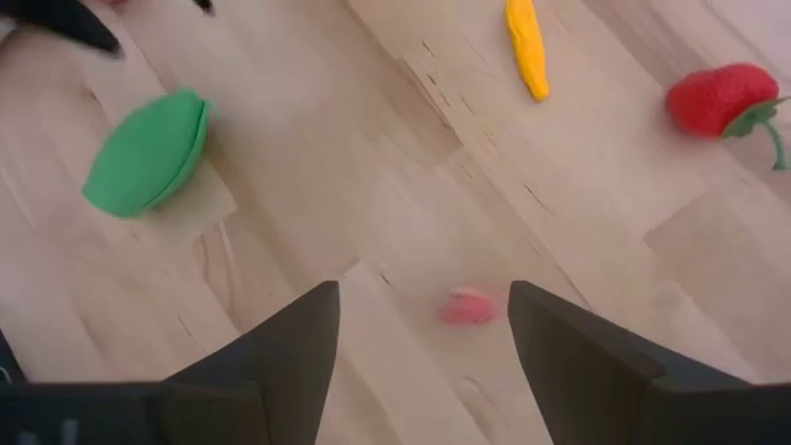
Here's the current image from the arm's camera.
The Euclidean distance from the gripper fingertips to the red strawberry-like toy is 19.6 cm.
